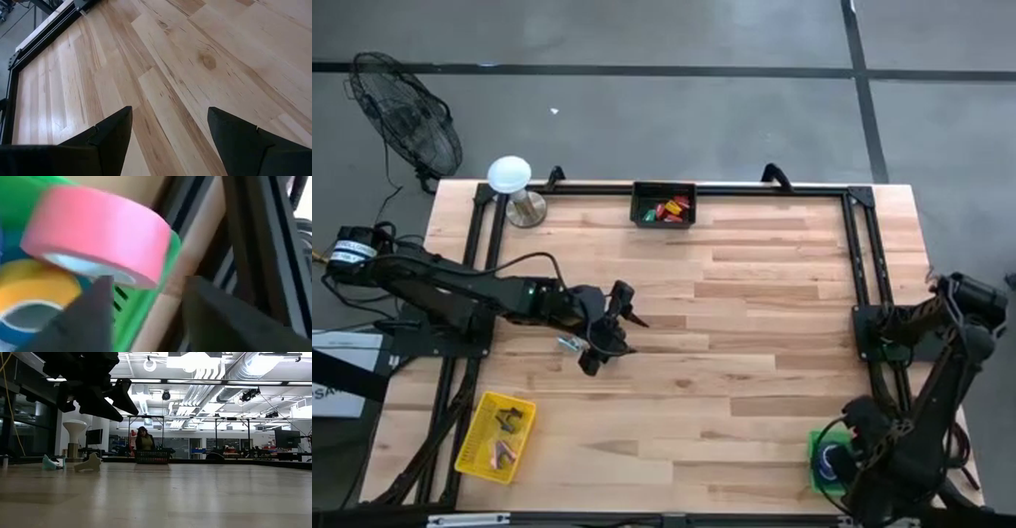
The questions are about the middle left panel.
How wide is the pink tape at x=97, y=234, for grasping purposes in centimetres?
5.4 centimetres
